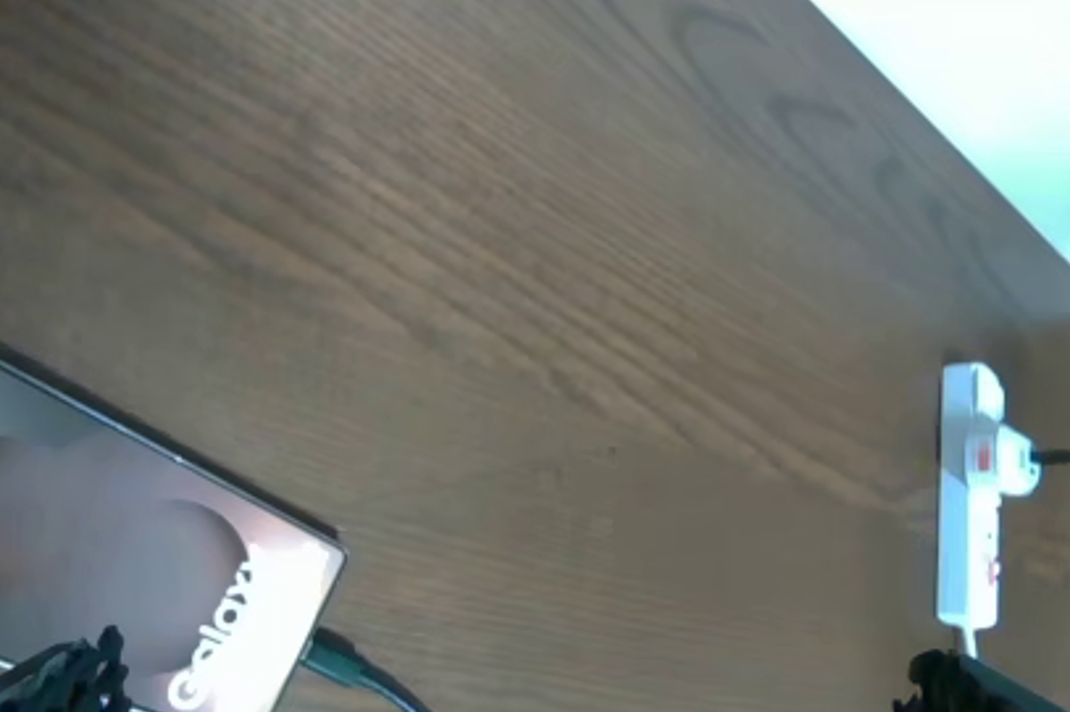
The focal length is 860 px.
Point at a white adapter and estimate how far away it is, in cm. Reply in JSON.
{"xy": [987, 463], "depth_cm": 64.2}
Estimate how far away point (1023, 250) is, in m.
0.855
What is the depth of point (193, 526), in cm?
29.2
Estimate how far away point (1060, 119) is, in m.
0.717
